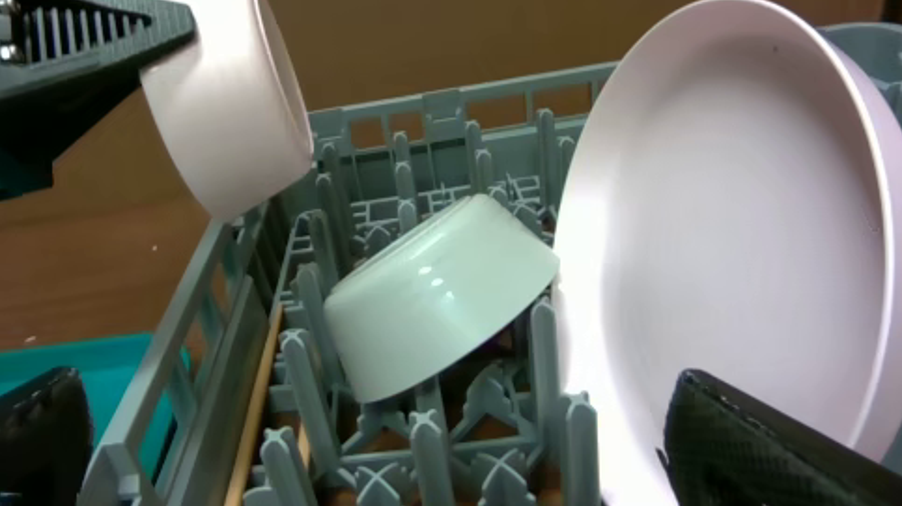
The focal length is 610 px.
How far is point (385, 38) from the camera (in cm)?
57.2
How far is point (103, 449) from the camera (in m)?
0.204
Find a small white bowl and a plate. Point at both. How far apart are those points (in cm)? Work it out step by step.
Small white bowl: at (445, 286), depth ≈ 23.9 cm
Plate: at (744, 228), depth ≈ 21.0 cm
Gap in the image plane ≈ 10.4 cm
Depth gap = 23.9 - 21.0 = 2.9 cm
Total distance = sqrt(gap in the image plane^2 + depth gap^2) = sqrt(10.4^2 + 2.9^2) = 10.8 cm
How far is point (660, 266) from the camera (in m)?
0.252
